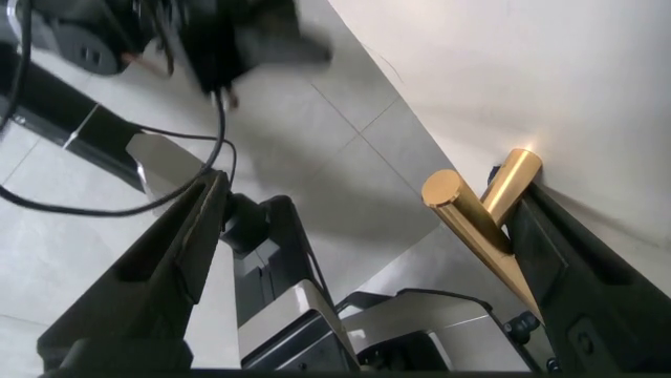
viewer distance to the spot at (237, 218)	57 cm
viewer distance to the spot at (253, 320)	53 cm
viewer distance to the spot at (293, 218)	62 cm
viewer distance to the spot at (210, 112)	61 cm
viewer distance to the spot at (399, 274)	101 cm
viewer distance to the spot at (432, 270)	95 cm
